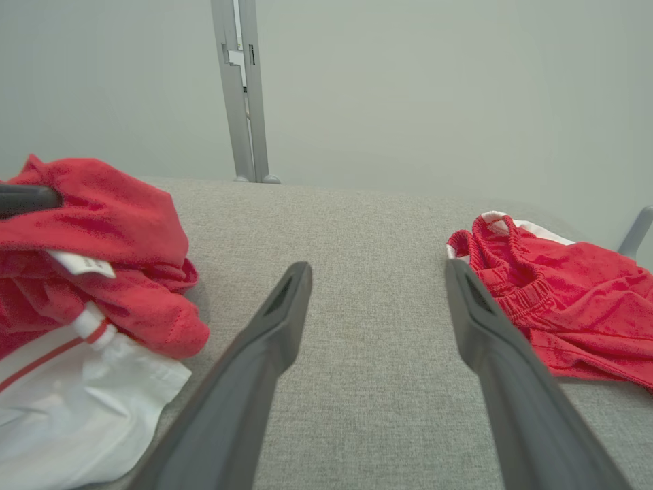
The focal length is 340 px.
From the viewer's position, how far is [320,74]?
0.662 metres

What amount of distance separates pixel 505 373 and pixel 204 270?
255mm

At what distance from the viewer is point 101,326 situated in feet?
0.516

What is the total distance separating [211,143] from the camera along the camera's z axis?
2.455 ft

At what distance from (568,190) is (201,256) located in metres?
0.821

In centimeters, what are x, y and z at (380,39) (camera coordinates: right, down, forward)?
(10.1, -38.7, 61.6)

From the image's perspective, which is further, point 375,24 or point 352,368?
point 375,24

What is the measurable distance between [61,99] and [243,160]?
1.241 ft

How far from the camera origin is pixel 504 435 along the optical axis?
63 mm

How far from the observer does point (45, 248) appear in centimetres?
13.9

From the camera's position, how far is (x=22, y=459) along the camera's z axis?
17.2 centimetres

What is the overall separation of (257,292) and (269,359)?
19.1 cm

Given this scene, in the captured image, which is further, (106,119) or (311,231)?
(106,119)

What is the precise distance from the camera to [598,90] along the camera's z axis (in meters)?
0.610

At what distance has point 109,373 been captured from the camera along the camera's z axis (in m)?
0.179

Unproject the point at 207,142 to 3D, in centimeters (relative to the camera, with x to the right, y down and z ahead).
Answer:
(-25.4, -22.0, 74.7)

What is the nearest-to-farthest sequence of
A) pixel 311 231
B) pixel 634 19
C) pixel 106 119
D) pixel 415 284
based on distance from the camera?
pixel 415 284, pixel 311 231, pixel 634 19, pixel 106 119

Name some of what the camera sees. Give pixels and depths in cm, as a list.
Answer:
- garment [100,224]: 15.3 cm
